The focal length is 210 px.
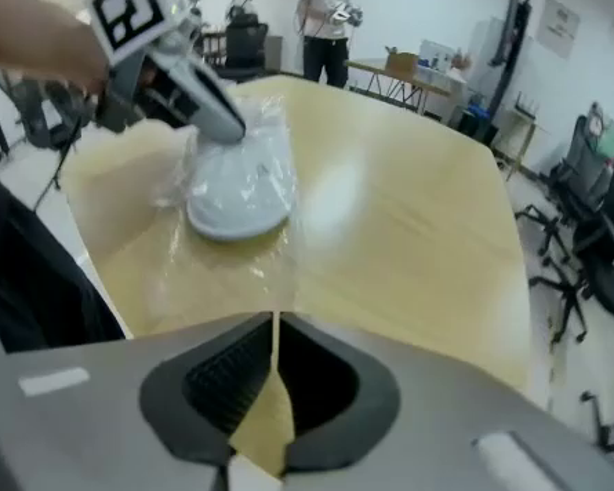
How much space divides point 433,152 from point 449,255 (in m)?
0.220

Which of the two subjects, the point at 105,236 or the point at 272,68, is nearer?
the point at 105,236

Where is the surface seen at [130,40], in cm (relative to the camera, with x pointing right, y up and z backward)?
(-13.5, 15.6, -7.7)

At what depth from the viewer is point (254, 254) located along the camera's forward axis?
0.154 meters

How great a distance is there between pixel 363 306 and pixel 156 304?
0.141 m

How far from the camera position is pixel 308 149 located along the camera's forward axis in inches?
9.97

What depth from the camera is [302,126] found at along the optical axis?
0.295 meters

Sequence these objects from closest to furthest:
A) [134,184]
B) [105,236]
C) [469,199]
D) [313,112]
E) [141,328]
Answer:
[141,328], [105,236], [134,184], [469,199], [313,112]

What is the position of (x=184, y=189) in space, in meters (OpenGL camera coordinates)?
(-0.122, 0.053, -0.179)

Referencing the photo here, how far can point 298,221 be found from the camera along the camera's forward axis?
0.179 meters

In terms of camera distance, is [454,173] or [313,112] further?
[313,112]

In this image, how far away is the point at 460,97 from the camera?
172.7 centimetres

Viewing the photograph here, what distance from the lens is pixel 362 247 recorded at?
0.173 m

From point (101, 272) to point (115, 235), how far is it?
0.124 ft

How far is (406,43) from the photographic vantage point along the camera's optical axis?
1.875 metres

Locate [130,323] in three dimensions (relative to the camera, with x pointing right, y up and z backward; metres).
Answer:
(-0.114, -0.057, -0.109)

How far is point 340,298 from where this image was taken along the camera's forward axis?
0.477 ft

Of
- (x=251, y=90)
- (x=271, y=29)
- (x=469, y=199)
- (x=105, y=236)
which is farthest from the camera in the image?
(x=271, y=29)

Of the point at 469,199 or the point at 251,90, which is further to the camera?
the point at 251,90

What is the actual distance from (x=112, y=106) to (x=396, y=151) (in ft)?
1.191

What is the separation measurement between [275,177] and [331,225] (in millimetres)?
68

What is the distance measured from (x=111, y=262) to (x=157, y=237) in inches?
1.78

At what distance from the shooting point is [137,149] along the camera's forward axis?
0.211m
